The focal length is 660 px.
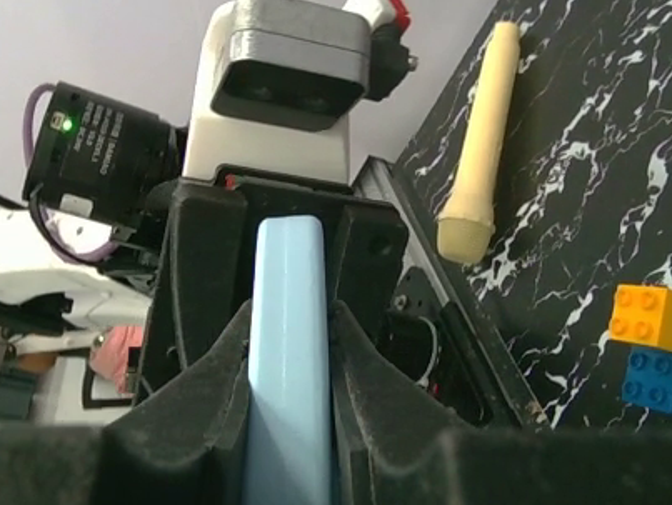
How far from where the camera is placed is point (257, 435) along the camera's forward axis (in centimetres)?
9.0

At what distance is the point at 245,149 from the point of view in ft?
0.708

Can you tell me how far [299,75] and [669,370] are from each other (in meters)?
0.281

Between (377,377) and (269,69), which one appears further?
(269,69)

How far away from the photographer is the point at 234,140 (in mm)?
214

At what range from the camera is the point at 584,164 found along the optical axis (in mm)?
512

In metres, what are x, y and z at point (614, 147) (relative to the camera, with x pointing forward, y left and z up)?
(0.490, -0.205, 0.078)

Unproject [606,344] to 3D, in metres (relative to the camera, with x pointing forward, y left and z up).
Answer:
(0.449, -0.180, -0.061)

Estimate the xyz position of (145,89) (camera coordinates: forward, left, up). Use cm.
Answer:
(72.6, 21.6, 18.6)

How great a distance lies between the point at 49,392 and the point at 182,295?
2780 millimetres

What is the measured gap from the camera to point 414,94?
79.1 cm

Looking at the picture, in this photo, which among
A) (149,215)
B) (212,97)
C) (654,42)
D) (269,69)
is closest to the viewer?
(269,69)

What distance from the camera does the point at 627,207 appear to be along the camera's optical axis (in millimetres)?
464

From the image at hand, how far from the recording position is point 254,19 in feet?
0.577

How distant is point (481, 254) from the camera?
0.575m

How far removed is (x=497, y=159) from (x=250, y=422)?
0.537 metres

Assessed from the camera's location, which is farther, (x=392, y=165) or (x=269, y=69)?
(x=392, y=165)

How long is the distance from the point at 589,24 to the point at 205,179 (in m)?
0.454

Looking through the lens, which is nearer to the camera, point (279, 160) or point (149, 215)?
point (279, 160)

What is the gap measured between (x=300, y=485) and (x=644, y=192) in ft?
1.420

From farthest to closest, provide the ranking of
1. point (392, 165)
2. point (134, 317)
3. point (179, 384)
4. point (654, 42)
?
point (392, 165), point (134, 317), point (654, 42), point (179, 384)

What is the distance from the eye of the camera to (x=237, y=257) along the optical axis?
20.3 cm

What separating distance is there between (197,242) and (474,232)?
399 millimetres
